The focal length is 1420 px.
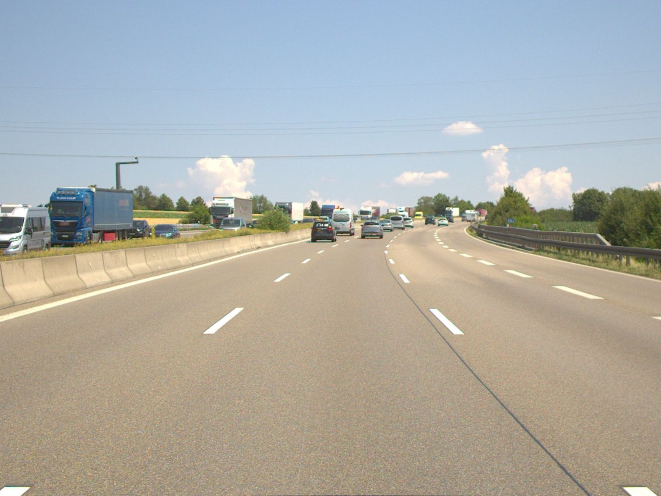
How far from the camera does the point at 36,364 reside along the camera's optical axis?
1550 centimetres

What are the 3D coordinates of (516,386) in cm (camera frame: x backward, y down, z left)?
(-1388, 135, -182)

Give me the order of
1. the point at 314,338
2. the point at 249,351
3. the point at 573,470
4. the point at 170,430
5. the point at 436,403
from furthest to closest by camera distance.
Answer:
the point at 314,338
the point at 249,351
the point at 436,403
the point at 170,430
the point at 573,470

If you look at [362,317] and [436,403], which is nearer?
[436,403]

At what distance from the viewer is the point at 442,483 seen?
8607mm

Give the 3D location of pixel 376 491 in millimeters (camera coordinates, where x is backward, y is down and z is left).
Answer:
(-8261, 1410, -266)

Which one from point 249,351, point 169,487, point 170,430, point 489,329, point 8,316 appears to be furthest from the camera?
point 8,316

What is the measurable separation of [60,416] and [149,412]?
73cm

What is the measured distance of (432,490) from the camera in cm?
835

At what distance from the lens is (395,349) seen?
17766 millimetres

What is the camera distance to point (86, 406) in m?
12.1

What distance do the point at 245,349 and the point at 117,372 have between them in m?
2.94

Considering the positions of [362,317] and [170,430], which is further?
[362,317]

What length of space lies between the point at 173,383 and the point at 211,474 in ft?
16.8

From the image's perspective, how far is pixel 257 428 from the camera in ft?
35.4

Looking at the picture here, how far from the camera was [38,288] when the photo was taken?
90.4 feet

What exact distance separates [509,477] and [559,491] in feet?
1.67

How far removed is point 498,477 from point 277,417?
3155 mm

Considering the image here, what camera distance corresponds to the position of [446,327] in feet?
71.3

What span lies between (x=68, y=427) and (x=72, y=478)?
2.21m

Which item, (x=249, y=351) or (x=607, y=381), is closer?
(x=607, y=381)

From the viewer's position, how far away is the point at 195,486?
28.0ft

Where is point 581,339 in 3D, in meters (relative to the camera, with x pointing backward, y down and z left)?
(-19.58, 1.25, -3.47)
